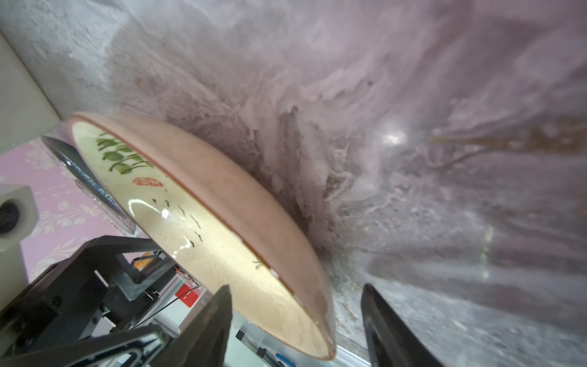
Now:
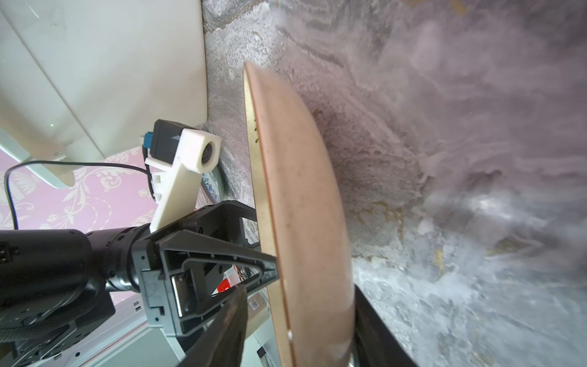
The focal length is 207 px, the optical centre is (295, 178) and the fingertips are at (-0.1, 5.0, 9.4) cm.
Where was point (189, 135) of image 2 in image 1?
out of view
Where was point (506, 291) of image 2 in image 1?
[349, 225]
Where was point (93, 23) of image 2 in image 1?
out of view
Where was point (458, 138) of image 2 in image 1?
[253, 78]
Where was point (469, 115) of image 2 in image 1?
[246, 46]
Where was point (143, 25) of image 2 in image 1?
out of view
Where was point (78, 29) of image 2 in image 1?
out of view
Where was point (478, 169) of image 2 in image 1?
[281, 110]
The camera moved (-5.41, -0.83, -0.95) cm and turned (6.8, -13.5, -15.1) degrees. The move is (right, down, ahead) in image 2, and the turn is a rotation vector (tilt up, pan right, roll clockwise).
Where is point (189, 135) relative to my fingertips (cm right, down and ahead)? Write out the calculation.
In image 1: out of view, so can't triangulate
Depth by eye ≈ 16.3 cm
Right of the camera ≈ -8.4 cm
Down from the camera ≈ -3.2 cm
Offset = (right, down, depth) - fingertips = (-8.4, -3.2, 16.3) - (-0.1, 5.0, 9.4) = (-8.3, -8.2, 6.9) cm
Between the fingers? no
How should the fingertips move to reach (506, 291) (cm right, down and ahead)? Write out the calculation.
In image 1: (349, 225)
Lens distortion: small
With the camera's turn undone = (349, 225) rotated by (-6.8, 13.5, 15.1) degrees = (388, 278)
Parallax in x = 388 - 506 = -118 px
Pixels from centre = 388 - 295 = 93 px
Depth = (focal length * move right - pixels from centre * move ahead) / parallax = (207 * (-5.41) - 93 * (-0.95)) / (-118) = (-1119.87 - (-88.35)) / (-118) = -1031.52 / (-118) = 8.7 cm
Right of the camera ≈ 9.0 cm
Down from the camera ≈ 4.5 cm
Offset = (right, down, depth) - fingertips = (9.0, 4.5, 8.7) - (-0.1, 5.0, 9.4) = (9.1, -0.5, -0.7) cm
Between the fingers? no
